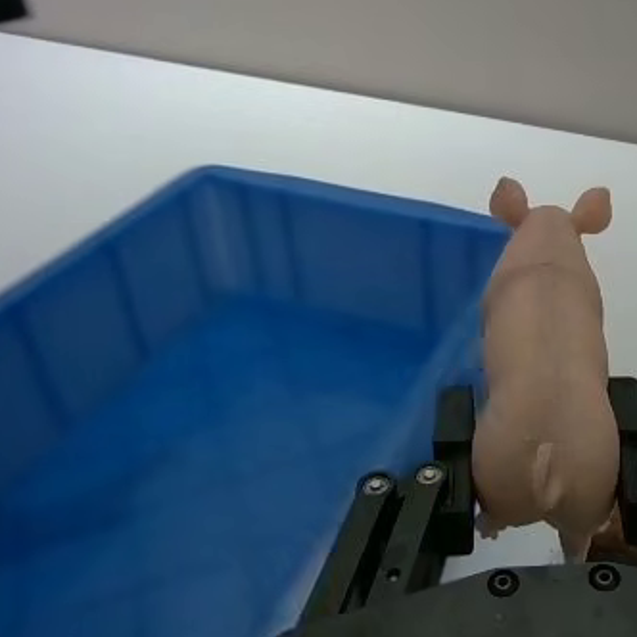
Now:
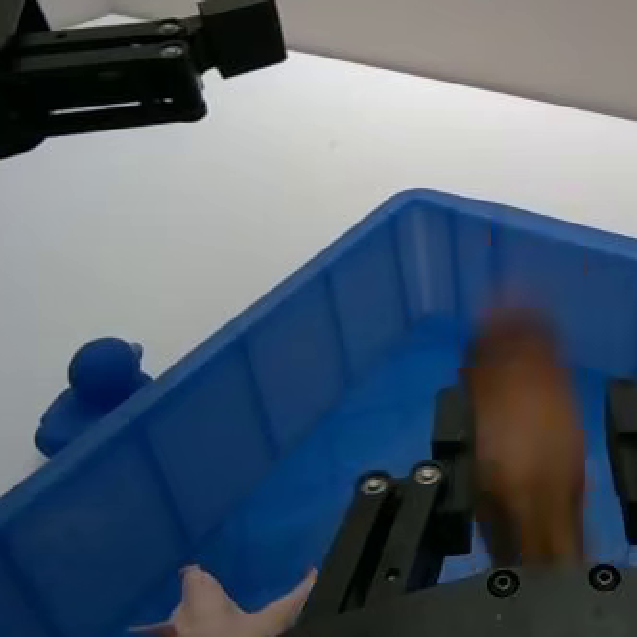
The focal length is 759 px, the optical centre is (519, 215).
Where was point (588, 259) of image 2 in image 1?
[371, 222]
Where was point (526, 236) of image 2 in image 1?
[314, 205]
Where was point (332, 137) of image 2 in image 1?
[138, 132]
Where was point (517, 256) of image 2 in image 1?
[307, 224]
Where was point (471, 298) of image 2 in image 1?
[269, 270]
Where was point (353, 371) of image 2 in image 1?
[149, 344]
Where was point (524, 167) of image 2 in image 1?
[333, 155]
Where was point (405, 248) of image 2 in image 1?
[200, 224]
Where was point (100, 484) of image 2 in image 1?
out of view
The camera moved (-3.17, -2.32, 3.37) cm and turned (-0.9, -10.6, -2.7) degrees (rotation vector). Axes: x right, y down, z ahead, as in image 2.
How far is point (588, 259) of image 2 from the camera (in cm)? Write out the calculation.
Match in image 1: (371, 222)
Lens distortion: small
With the camera's turn undone = (371, 222) rotated by (0.9, 10.6, 2.7) degrees = (513, 206)
Disparity in x = 513 - 588 = -75 px
Pixels from centre = 513 - 519 = -6 px
Depth = (focal length · move right - pixels from centre · move ahead) / disparity = (759 · (-3.17) - (-6) · 3.37) / (-75) = (-2406.03 - (-20.22)) / (-75) = -2385.81 / (-75) = 31.8 cm
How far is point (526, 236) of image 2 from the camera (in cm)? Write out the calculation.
Match in image 1: (314, 205)
Lens distortion: small
With the camera's turn undone = (314, 205) rotated by (0.9, 10.6, 2.7) degrees = (460, 187)
Disparity in x = 460 - 526 = -66 px
Pixels from centre = 460 - 519 = -59 px
Depth = (focal length · move right - pixels from centre · move ahead) / disparity = (759 · (-3.17) - (-59) · 3.37) / (-66) = (-2406.03 - (-198.83)) / (-66) = -2207.2 / (-66) = 33.4 cm
